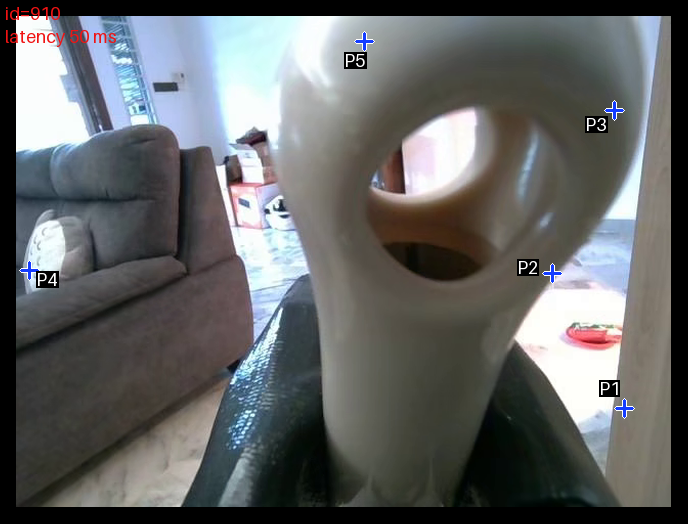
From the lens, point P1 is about 27.3 inches away.
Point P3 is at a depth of 2.5 inches.
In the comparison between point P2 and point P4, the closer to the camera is point P2.
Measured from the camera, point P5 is 2.4 inches away.
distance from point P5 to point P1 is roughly 32.7 inches
